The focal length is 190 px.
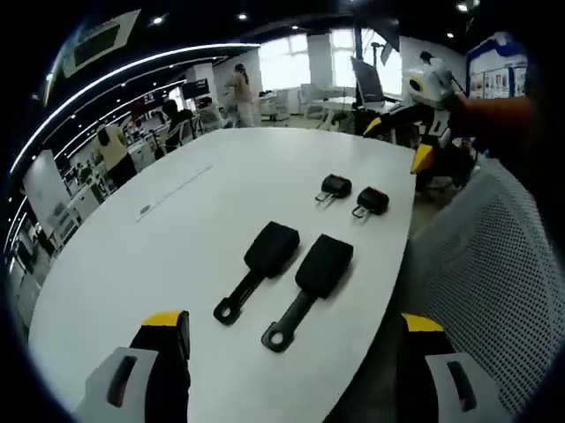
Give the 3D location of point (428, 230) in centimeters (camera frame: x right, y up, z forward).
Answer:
(20.6, -1.0, 22.4)

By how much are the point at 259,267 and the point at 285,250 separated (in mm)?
41

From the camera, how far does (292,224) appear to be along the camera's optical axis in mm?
301

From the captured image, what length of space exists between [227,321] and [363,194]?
29.3 centimetres

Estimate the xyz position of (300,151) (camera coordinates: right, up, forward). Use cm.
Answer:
(3.0, 20.7, 50.2)

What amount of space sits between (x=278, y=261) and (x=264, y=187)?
19.2 centimetres

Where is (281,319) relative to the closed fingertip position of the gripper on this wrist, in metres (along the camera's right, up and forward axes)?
(-0.014, -0.050, 0.078)

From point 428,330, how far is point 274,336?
0.528 ft

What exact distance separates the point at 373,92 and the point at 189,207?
90.3 centimetres

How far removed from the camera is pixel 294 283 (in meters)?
0.229

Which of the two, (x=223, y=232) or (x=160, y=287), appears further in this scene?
(x=223, y=232)

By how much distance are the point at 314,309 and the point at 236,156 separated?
0.464 meters

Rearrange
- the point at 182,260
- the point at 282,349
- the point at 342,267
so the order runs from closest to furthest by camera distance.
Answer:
the point at 282,349
the point at 342,267
the point at 182,260

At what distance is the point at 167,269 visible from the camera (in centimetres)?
24.8

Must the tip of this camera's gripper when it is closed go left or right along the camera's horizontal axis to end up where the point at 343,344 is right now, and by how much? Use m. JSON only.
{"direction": "right", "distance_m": 0.056}

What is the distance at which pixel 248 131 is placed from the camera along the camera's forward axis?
0.688 m

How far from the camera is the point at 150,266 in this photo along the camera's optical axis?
250 mm

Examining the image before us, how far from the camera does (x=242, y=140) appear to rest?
0.607 meters

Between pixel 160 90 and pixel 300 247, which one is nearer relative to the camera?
pixel 300 247

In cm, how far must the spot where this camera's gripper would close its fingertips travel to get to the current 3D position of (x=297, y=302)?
9.4

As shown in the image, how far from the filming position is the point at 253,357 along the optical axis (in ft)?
0.541

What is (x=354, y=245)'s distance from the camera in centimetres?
26.4

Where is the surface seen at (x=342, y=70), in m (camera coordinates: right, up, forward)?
(0.980, 2.848, 2.511)

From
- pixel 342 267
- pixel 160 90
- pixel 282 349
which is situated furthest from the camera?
pixel 160 90

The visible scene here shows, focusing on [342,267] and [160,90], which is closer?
[342,267]

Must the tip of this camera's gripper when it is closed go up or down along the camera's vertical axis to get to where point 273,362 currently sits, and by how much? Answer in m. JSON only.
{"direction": "down", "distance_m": 0.090}

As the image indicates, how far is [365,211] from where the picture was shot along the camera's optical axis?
0.313 metres
